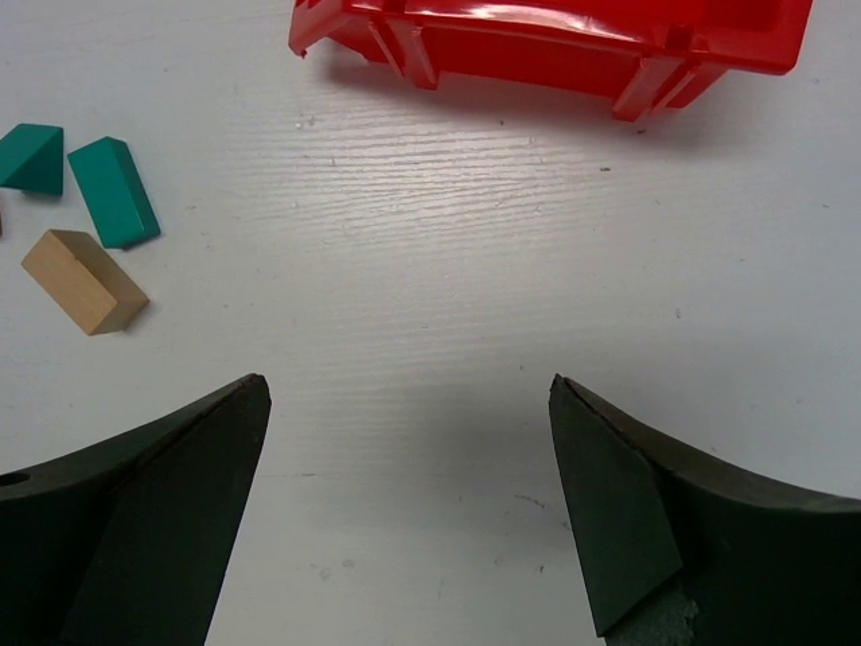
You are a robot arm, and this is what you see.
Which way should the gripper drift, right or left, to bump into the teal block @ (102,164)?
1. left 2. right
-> 1. left
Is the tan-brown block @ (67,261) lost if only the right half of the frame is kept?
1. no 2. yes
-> 2. yes
